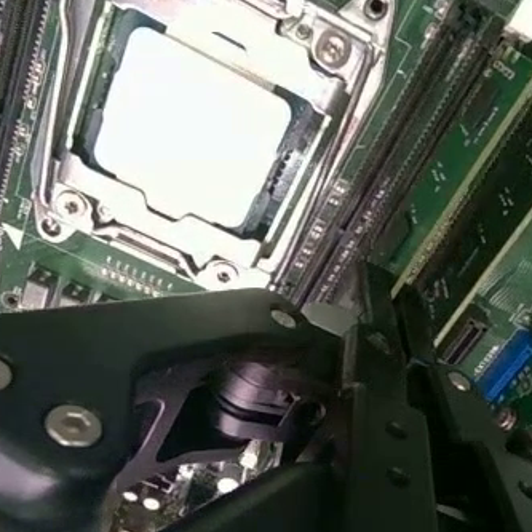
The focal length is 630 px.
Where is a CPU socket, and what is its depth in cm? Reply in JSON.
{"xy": [211, 99], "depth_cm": 15.8}
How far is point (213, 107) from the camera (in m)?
0.16
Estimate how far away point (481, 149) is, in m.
0.15
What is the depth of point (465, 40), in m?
0.15
